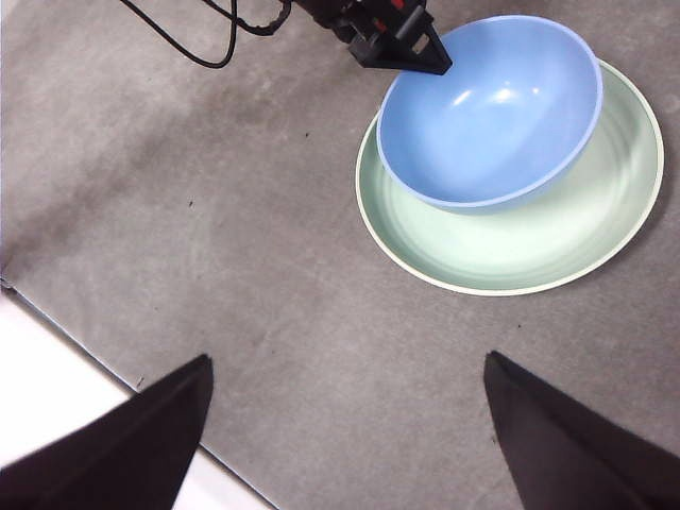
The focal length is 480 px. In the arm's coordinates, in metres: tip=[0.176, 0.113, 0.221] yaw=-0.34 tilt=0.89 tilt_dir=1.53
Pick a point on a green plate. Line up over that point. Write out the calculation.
Green plate: pixel (531, 250)
Where the gripper would land: (462, 444)
Offset right in the image: about 0.059 m
Offset up in the image: about 0.118 m
Image right, in the arm's axes = (cos(yaw), sin(yaw)) = (cos(-0.34), sin(-0.34)) = (0.943, -0.333)
Image up, in the arm's axes = (-sin(yaw), cos(yaw)) = (0.333, 0.943)
Move = offset right * image right + offset up * image up = 0.059 * (0.943, -0.333) + 0.118 * (0.333, 0.943) = (0.095, 0.092) m
Goal = tip + move = (0.176, 0.113) + (0.095, 0.092) = (0.271, 0.205) m
Distance to move = sqrt(0.095^2 + 0.092^2) = 0.132 m
Already lined up (within 0.02 m)? 0.132 >= 0.02, so no
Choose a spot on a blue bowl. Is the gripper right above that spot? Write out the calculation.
Blue bowl: pixel (489, 106)
Where the gripper would land: (462, 444)
Offset right in the image: about 0.046 m
Offset up in the image: about 0.229 m
Image right, in the arm's axes = (cos(yaw), sin(yaw)) = (cos(-0.34), sin(-0.34)) = (0.943, -0.333)
Image up, in the arm's axes = (-sin(yaw), cos(yaw)) = (0.333, 0.943)
Move = offset right * image right + offset up * image up = 0.046 * (0.943, -0.333) + 0.229 * (0.333, 0.943) = (0.120, 0.201) m
Goal = tip + move = (0.176, 0.113) + (0.120, 0.201) = (0.296, 0.314) m
Distance to move = sqrt(0.120^2 + 0.201^2) = 0.234 m
Lined up (within 0.02 m)? 0.234 >= 0.02, so no
